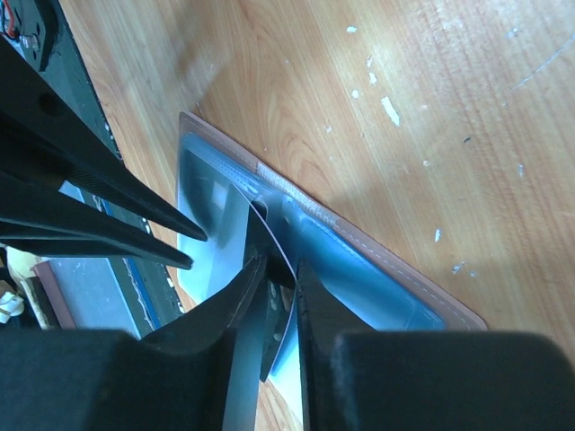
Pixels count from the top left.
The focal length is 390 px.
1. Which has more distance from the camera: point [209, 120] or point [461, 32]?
point [209, 120]
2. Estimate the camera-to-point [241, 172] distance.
6.5 inches
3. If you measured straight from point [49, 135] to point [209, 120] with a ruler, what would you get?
2.6 inches
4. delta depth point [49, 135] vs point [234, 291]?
1.3 inches
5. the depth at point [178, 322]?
3.3 inches
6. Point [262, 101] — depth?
5.8 inches
